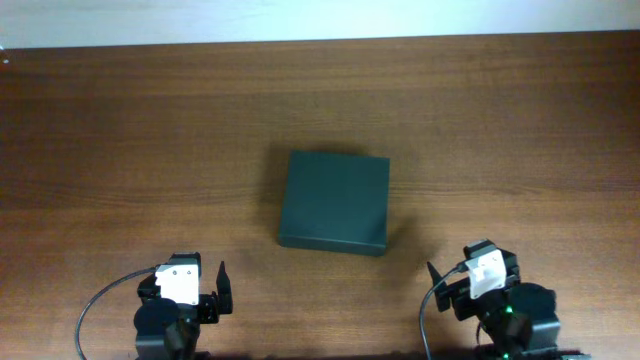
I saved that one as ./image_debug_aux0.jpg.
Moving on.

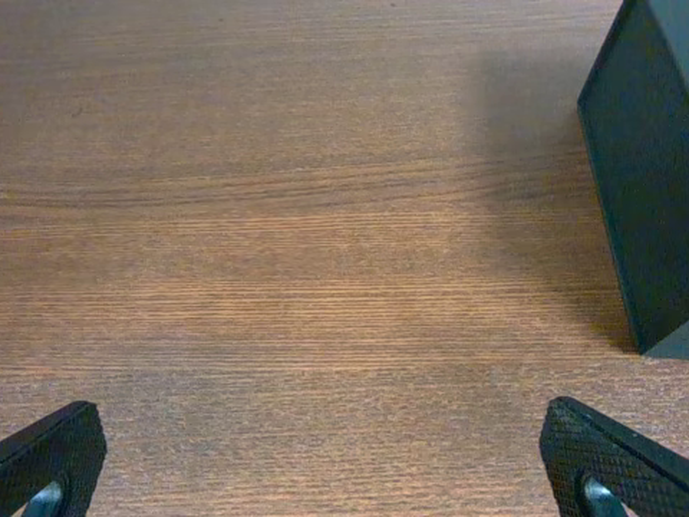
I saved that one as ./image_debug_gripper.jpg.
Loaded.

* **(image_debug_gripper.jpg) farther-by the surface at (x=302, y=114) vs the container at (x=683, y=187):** 12.8 cm
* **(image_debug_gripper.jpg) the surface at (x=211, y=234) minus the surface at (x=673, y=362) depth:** 4.8 cm
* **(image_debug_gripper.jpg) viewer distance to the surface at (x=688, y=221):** 19.5 cm
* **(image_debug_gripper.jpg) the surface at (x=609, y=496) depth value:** 8.1 cm
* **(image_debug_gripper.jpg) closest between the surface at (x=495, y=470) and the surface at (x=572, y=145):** the surface at (x=495, y=470)
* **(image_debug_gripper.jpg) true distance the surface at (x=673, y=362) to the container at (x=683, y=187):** 8.4 cm
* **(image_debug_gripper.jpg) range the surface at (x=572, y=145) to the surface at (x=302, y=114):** 18.0 cm
